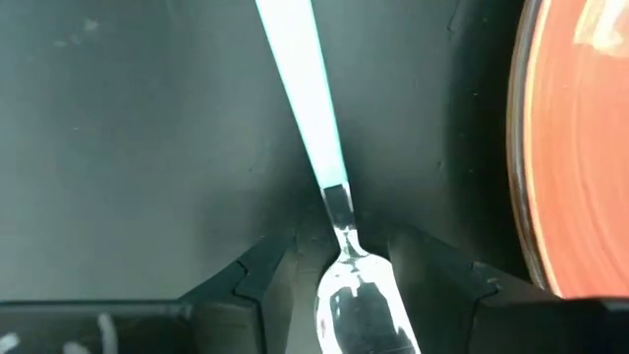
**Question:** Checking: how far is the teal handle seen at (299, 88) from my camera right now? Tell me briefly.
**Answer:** Depth: 104 millimeters.

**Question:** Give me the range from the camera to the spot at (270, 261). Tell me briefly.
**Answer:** Roughly 73 millimeters.

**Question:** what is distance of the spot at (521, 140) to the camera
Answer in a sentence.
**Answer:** The camera is 95 millimeters from the spot at (521, 140).

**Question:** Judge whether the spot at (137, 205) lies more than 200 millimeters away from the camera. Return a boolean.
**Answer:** false

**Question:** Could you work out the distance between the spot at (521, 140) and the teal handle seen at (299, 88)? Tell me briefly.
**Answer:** roughly 70 millimeters

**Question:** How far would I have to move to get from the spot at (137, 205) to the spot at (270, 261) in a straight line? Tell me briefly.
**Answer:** Best guess: 67 millimeters.

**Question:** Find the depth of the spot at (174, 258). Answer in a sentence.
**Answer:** That's 114 millimeters.

